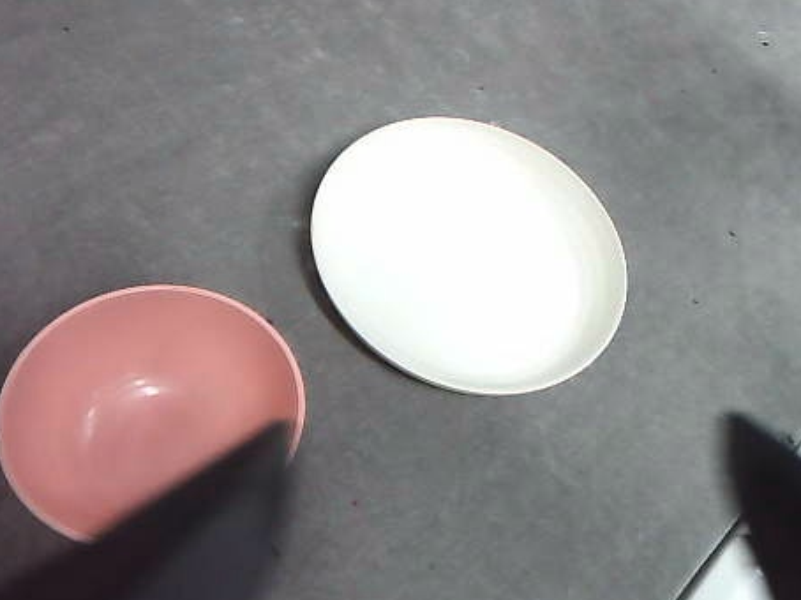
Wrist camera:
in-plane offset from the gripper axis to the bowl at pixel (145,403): 0.181 m left / 0.140 m down
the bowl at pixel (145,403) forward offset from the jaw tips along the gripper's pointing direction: 0.239 m
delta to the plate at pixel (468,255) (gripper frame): 0.028 m left / 0.113 m down / 0.372 m forward
